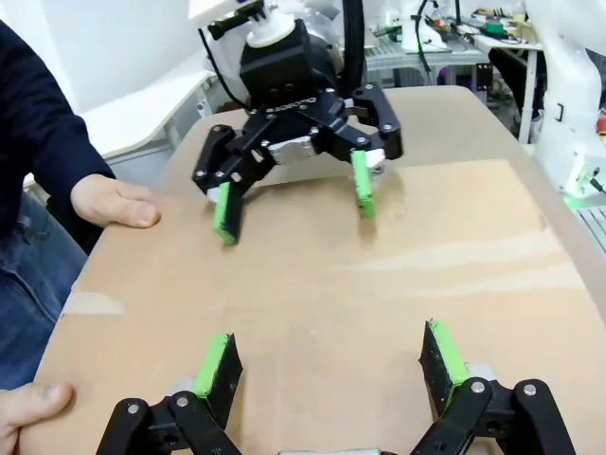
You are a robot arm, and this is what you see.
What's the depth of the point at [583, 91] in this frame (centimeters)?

40 cm or so.

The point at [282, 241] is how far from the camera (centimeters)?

Estimated at 22 cm.

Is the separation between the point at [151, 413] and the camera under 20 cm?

yes

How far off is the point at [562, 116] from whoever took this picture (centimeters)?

It's roughly 45 cm from the lens.

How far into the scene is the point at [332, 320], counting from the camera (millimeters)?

Close to 173 mm.

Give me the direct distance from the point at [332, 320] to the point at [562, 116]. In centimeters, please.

About 58 cm.

